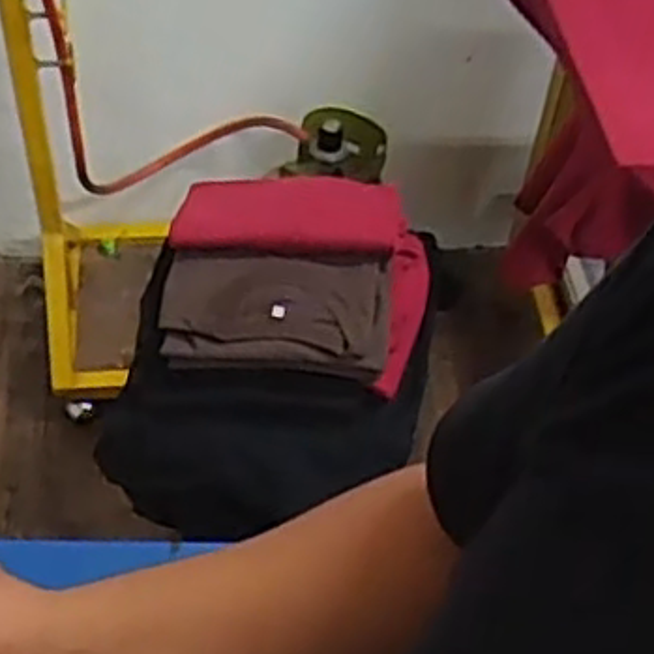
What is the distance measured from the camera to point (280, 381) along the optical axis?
4.081 ft

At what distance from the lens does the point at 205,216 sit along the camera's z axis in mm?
1288

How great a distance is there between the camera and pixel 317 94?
1.949m

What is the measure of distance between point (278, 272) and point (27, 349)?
844 millimetres

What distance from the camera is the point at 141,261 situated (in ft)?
6.583

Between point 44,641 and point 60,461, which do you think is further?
point 60,461

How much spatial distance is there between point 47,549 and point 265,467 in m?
0.482

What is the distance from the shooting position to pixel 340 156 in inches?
69.25

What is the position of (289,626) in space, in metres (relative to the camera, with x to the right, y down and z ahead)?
(-0.018, 0.140, 0.507)

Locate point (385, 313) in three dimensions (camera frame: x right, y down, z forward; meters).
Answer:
(0.063, -0.013, 1.260)

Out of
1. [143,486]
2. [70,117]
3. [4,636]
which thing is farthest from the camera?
[70,117]

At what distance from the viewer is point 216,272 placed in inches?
49.42

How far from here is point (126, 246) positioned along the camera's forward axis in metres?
2.058

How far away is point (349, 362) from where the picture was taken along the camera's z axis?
1.238 m

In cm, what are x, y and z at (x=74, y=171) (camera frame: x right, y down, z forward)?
(-42.3, -25.7, 184.4)

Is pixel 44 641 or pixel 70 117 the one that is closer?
pixel 44 641

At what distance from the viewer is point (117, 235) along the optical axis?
6.699ft

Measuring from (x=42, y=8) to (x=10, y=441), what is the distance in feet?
2.364

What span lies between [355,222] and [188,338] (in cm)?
23.0

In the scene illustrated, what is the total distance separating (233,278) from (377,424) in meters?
0.236

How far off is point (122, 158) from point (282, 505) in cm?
83.7

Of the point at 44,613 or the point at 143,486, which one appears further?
the point at 143,486

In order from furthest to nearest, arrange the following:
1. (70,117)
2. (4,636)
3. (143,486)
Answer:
(70,117) > (143,486) > (4,636)
